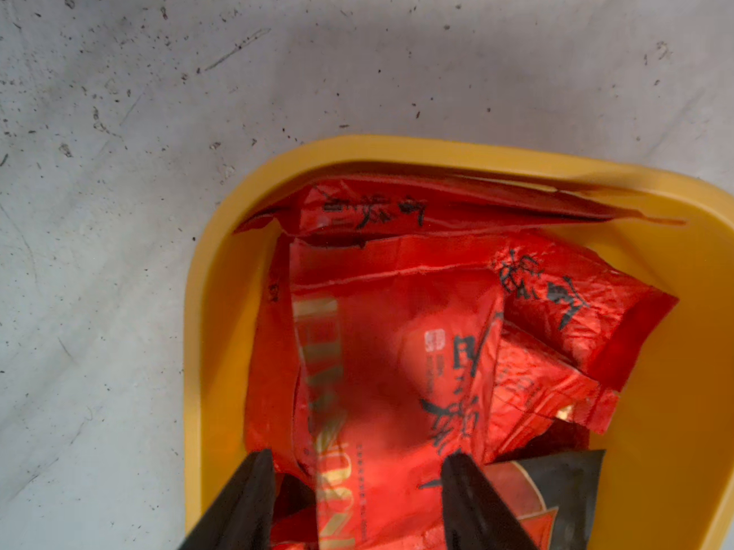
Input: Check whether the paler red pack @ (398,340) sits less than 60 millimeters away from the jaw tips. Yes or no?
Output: yes
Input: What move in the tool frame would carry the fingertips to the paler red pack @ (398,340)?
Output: right 9 millimeters, up 28 millimeters, forward 14 millimeters
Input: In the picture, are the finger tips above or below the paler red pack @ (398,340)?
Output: below
